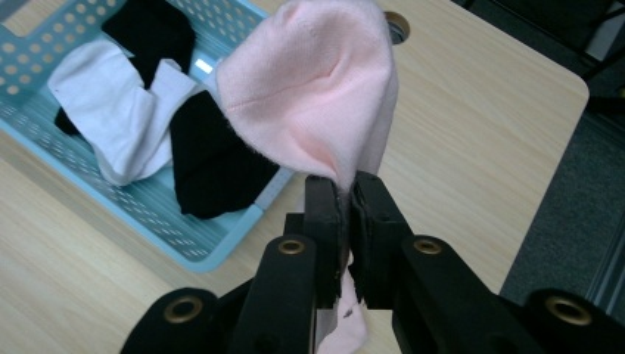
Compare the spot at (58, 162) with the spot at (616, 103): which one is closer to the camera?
spot at (58, 162)
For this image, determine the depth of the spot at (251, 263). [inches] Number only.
12.3
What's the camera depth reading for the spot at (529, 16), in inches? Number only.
50.2
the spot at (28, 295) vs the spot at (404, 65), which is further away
spot at (404, 65)
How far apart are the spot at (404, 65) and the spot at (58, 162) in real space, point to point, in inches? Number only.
14.0
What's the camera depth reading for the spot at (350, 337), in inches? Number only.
11.9
